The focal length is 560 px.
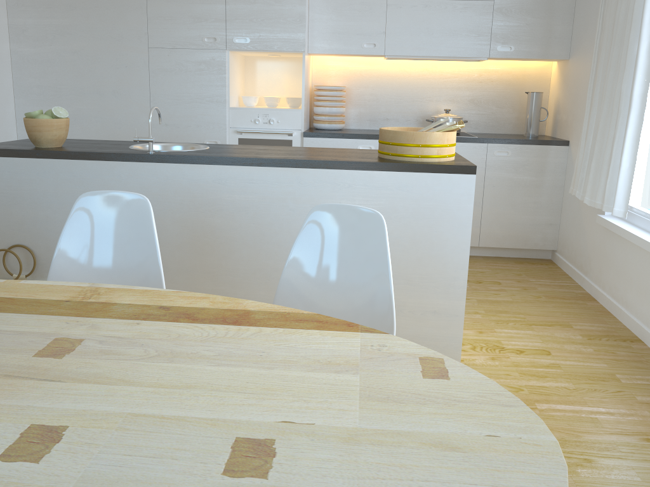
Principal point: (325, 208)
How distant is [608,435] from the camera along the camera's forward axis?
214 centimetres

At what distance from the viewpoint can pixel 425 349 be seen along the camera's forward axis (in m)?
1.18

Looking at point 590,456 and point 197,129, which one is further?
point 197,129

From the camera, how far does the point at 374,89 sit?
189 inches

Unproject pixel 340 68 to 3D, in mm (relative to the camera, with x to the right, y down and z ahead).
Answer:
(133, -1188, 4787)

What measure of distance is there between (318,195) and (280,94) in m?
2.48

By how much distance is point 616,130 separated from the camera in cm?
319

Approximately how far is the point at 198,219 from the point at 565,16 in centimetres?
323

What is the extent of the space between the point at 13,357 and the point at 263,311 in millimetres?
534

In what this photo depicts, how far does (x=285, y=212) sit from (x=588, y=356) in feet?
5.47

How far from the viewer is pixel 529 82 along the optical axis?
15.4 feet

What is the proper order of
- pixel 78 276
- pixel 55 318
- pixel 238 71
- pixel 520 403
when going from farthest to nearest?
pixel 238 71
pixel 78 276
pixel 55 318
pixel 520 403

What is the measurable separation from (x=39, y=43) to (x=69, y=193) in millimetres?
2285

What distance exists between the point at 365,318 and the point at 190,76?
123 inches

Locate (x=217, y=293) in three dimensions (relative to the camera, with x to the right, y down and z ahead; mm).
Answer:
(-520, 415, 2717)

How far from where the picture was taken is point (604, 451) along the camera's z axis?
2046mm

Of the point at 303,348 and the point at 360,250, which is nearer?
the point at 303,348

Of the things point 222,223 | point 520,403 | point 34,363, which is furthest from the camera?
point 222,223

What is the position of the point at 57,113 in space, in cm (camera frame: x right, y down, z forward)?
(-131, -46, 274)

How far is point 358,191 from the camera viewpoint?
2.57 m

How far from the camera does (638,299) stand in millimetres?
3069

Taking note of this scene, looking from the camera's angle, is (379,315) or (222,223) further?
(222,223)

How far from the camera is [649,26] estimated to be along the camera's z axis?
118 inches
